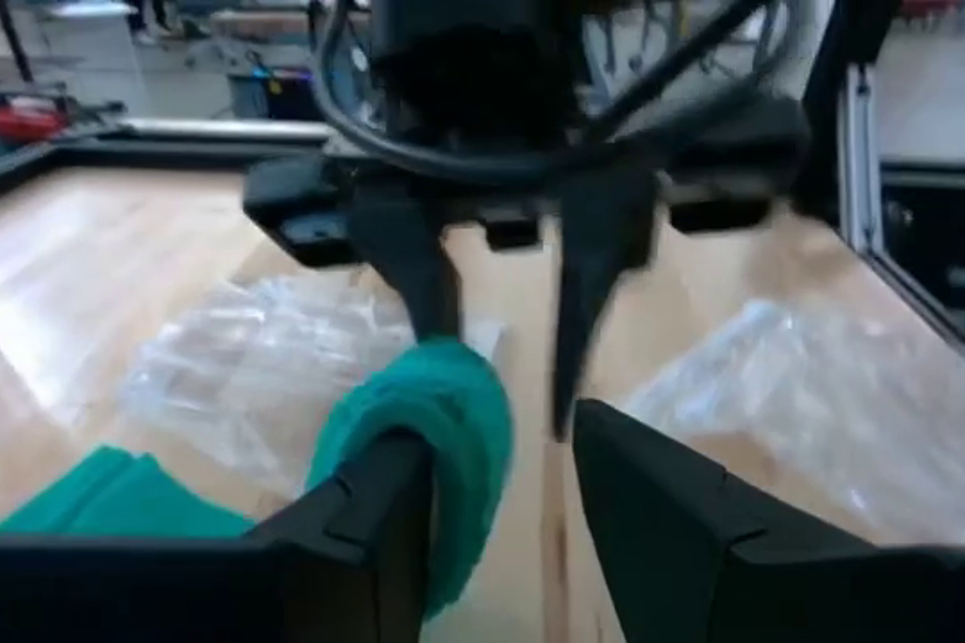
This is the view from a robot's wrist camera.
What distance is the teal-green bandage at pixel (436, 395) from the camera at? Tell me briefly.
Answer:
Approximately 10 centimeters.
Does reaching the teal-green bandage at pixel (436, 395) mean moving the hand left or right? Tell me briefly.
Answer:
Left, judging by the image.
